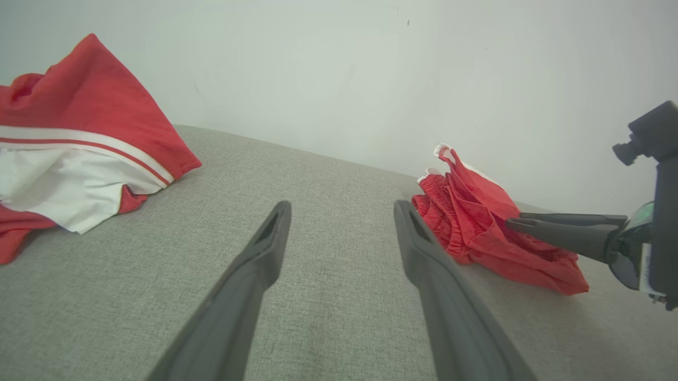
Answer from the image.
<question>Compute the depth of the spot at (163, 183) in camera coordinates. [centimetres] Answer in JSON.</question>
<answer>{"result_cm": 26.7}</answer>
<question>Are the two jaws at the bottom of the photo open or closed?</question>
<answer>The two jaws are open, with a gap between them.</answer>
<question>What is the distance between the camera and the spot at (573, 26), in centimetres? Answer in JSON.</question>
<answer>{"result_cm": 47.3}</answer>
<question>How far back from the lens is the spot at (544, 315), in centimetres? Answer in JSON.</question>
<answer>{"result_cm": 24.1}</answer>
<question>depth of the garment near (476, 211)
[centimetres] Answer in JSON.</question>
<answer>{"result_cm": 26.2}</answer>
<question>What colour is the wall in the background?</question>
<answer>The wall is a pale whitish grey.</answer>
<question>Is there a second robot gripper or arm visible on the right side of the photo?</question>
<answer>Yes, there is.</answer>
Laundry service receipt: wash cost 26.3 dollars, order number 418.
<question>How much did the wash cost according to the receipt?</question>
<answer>The wash cost 26.3 dollars.</answer>
